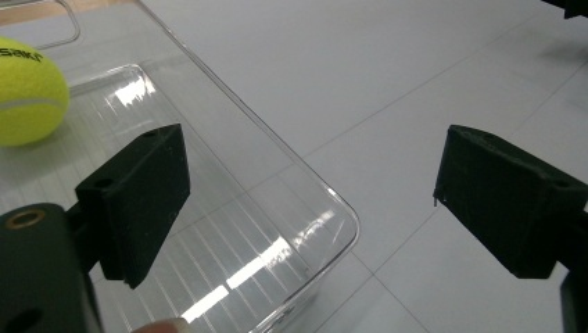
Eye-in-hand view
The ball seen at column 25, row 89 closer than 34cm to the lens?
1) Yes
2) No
1
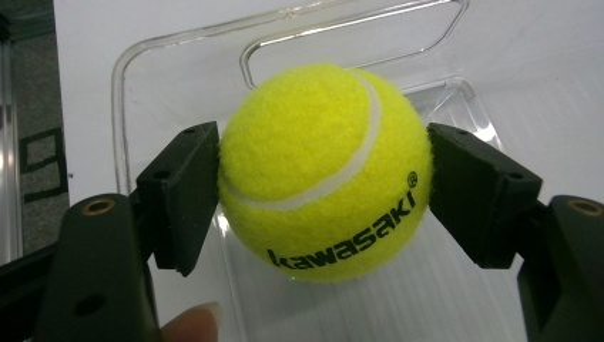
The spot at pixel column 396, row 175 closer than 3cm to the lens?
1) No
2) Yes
1
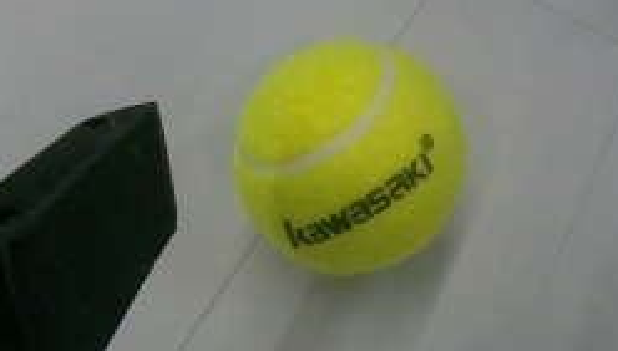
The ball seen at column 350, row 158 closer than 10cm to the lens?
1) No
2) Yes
1
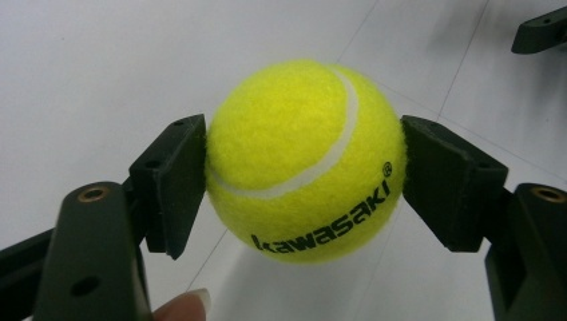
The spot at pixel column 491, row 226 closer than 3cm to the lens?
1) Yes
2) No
2
